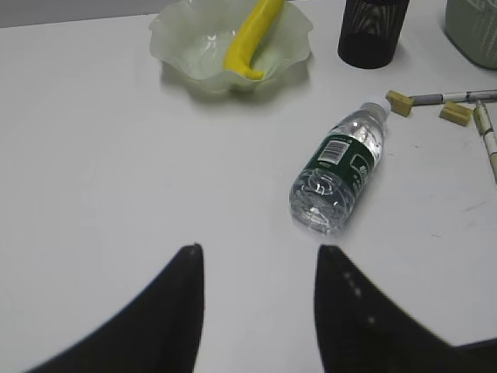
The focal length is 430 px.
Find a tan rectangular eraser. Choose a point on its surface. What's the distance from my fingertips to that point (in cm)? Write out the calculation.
Where the fingertips would meet: pixel (258, 286), depth ≈ 12.0 cm
Tan rectangular eraser: pixel (401, 104), depth ≈ 51.3 cm
Ahead = object depth - fingertip depth = 51.3 - 12.0 = 39.3 cm
Right of the fingertips ≈ 17.8 cm
Down from the fingertips ≈ -10.2 cm
Total distance = √(ahead² + right² + down²) = √(39.3² + 17.8² + (-10.2)²) = 44.3 cm
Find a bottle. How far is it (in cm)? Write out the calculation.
Pixel: (331, 181)
Edge pixels: (318, 147), (368, 174)
Size in pixels = √((368 - 318)² + (174 - 147)²) = 57 px
True size ≈ 5.4 cm
Distance from the camera = focal length · true size / size in pixels = 430 · 5.4 / 57 = 40.7 cm
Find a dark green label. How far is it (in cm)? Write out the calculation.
Pixel: (341, 155)
Edge pixels: (319, 147), (368, 175)
Size in pixels = √((368 - 319)² + (175 - 147)²) = 56 px
True size ≈ 5.3 cm
Distance from the camera = focal length · true size / size in pixels = 430 · 5.3 / 56 = 40.7 cm
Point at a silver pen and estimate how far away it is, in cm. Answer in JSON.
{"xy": [492, 95], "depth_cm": 53.5}
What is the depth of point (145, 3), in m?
0.685
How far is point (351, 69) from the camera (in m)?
0.588
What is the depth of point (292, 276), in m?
0.382
